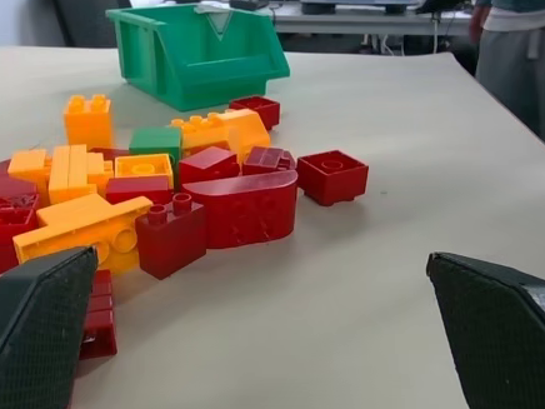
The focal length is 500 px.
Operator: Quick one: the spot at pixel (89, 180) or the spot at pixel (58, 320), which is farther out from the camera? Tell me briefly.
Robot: The more distant is the spot at pixel (89, 180).
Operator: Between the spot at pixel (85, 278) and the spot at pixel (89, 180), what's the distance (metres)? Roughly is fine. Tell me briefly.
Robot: They're about 0.19 metres apart.
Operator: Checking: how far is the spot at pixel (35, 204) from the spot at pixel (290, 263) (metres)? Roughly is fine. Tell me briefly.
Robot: 0.14 metres or so.
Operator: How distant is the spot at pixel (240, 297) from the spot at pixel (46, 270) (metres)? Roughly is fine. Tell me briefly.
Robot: Straight line: 0.16 metres.
